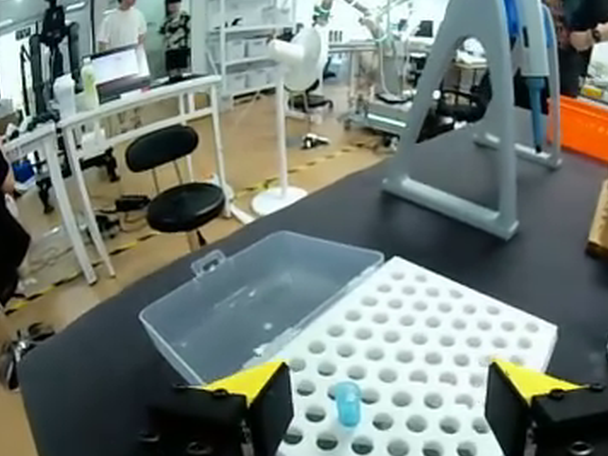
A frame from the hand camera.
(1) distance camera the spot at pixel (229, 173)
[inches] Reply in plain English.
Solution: Along the camera's viewing axis, the spot at pixel (229, 173) is 100.2 in out.
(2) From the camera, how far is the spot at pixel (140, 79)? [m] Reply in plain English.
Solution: The spot at pixel (140, 79) has a depth from the camera of 1.607 m.
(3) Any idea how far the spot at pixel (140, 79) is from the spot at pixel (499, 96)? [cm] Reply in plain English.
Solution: From the spot at pixel (140, 79) to the spot at pixel (499, 96) it is 179.1 cm.
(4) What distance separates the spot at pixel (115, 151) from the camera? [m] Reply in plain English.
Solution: The distance between the lens and the spot at pixel (115, 151) is 3.227 m.
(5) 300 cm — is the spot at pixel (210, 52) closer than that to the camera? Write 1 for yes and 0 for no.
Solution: 0
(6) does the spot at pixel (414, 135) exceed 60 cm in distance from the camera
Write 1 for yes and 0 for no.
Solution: 0
